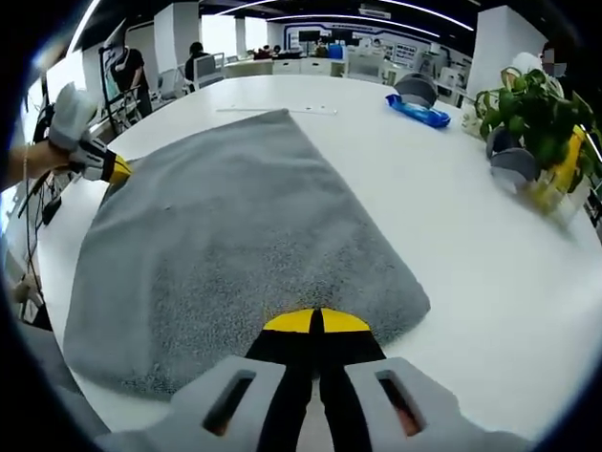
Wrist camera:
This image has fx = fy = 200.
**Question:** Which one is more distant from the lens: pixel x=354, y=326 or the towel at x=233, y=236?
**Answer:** The towel at x=233, y=236 is deeper.

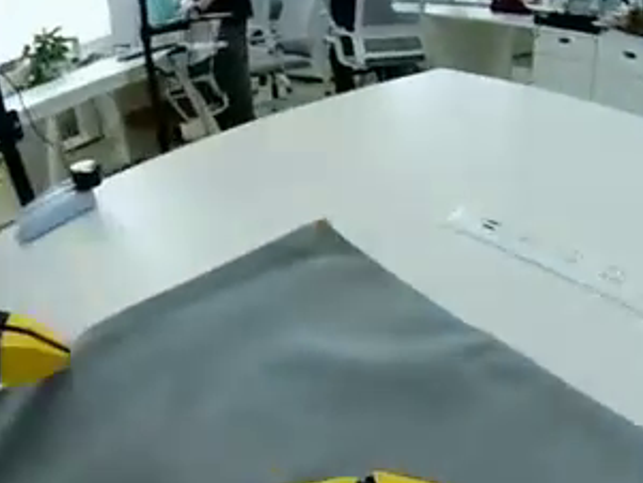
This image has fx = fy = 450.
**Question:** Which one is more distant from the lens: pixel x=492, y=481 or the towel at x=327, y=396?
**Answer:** The towel at x=327, y=396 is deeper.

